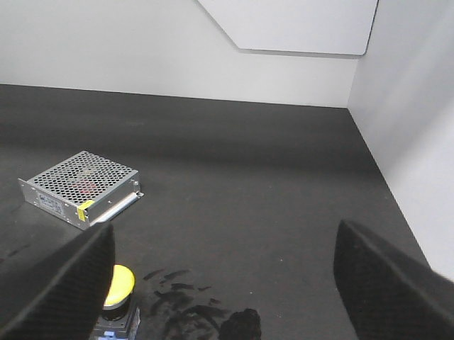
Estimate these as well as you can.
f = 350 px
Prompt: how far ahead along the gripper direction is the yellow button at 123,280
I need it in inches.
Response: Estimated 5.5 in.

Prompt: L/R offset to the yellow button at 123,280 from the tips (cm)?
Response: 8.2 cm left or so.

